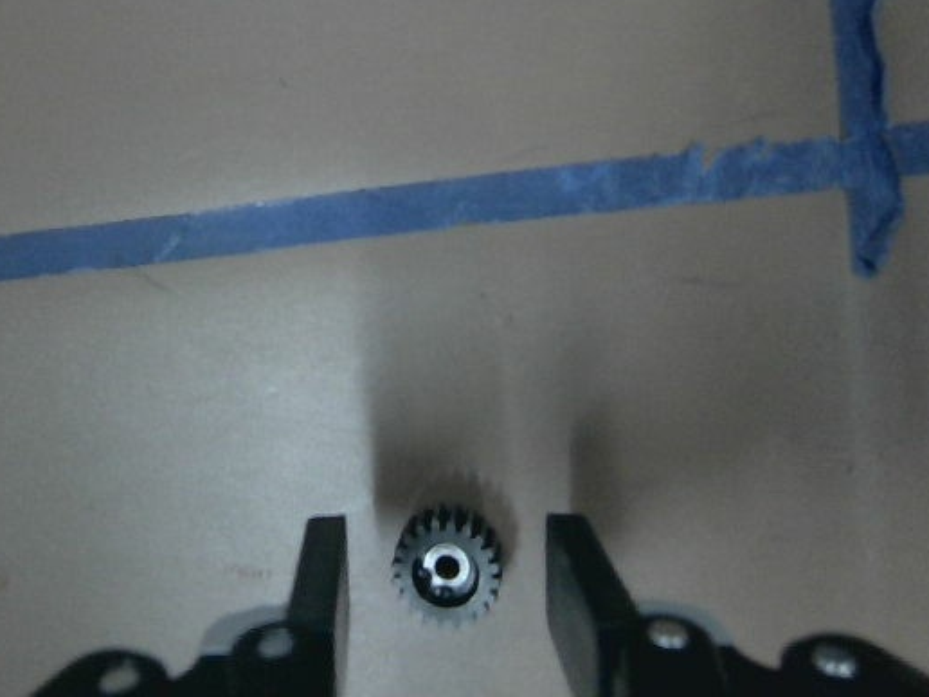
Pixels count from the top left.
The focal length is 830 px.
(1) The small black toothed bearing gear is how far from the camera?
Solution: 16.5 centimetres
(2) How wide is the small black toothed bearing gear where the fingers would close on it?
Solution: 2.1 centimetres
